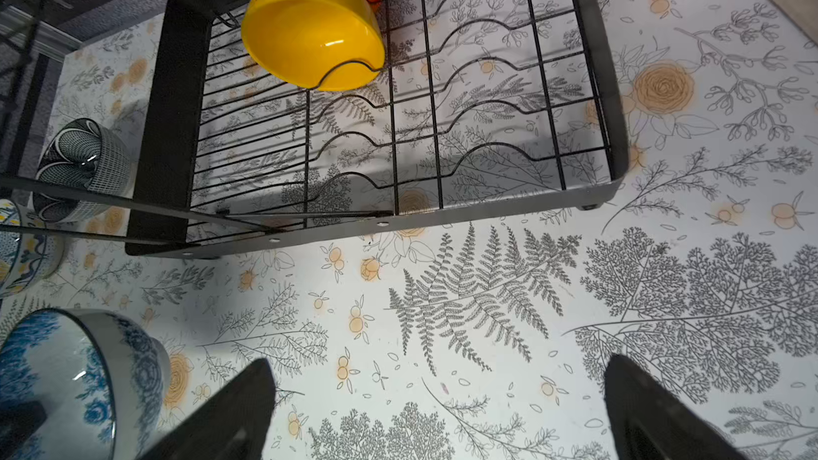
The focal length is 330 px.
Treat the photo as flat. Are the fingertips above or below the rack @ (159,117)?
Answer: Below
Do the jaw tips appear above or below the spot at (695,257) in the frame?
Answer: Below
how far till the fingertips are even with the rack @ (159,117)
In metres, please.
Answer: 0.263 m
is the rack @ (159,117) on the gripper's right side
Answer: Nope
